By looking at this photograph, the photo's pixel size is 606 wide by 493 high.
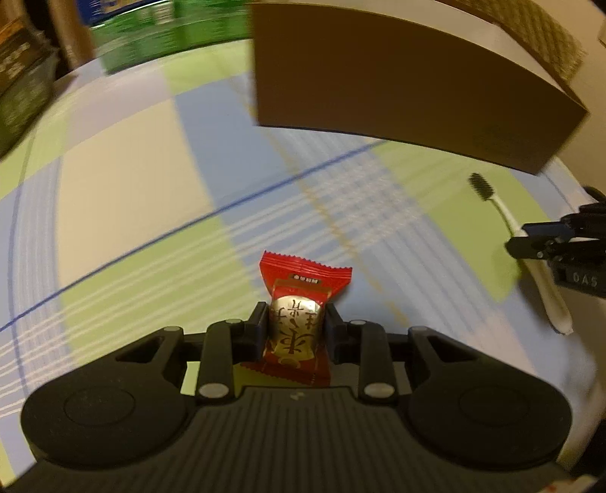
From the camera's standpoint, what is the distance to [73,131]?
24.2 cm

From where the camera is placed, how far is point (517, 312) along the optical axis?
167mm

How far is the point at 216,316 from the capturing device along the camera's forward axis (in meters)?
0.165

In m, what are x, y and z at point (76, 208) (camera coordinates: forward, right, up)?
(0.193, -0.196, 0.029)

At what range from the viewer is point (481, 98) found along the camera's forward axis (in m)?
0.178

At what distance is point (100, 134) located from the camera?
9.30 inches

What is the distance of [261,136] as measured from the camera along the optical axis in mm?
236

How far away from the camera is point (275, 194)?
0.209 metres

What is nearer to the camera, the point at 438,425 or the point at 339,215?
the point at 438,425

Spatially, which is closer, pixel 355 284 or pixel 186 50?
pixel 355 284

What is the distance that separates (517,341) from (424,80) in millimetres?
213

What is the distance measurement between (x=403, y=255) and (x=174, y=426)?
17.8 centimetres

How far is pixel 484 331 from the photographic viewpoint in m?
0.162

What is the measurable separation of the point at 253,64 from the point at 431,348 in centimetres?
21.1

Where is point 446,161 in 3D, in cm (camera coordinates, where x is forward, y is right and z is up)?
(23.8, 14.4, 7.6)

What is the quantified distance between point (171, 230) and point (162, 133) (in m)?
0.112

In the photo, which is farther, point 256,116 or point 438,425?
point 256,116

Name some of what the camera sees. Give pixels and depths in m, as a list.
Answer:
- box [398,83]: 0.186 m
- red-wrapped candy [299,303]: 0.131 m
- toothbrush [503,216]: 0.211 m
